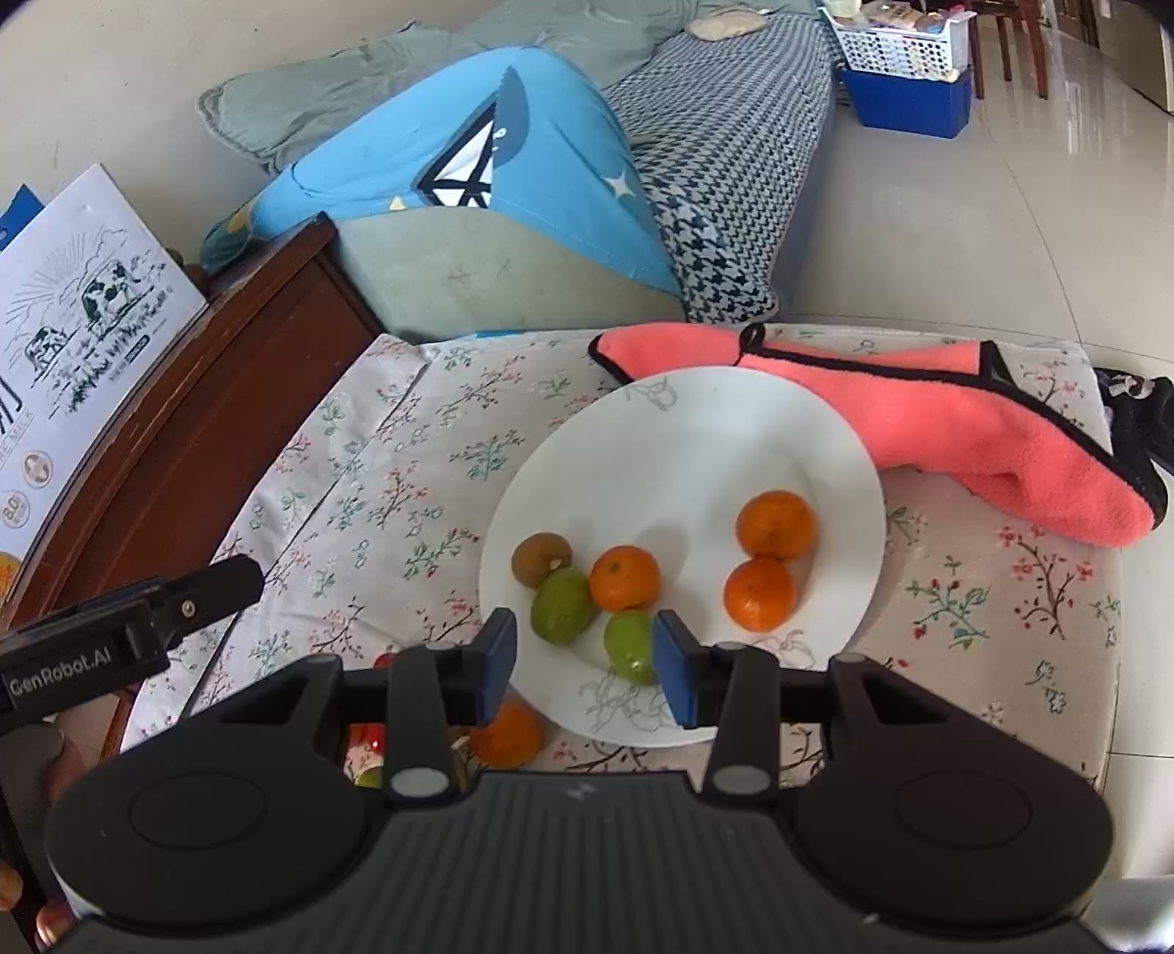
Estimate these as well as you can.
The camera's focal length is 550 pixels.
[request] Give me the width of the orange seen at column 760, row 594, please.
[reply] Approximately 1.1 inches.
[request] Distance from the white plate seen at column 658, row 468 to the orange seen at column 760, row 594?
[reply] Approximately 4.2 inches.
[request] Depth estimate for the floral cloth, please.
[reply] Approximately 14.8 inches.
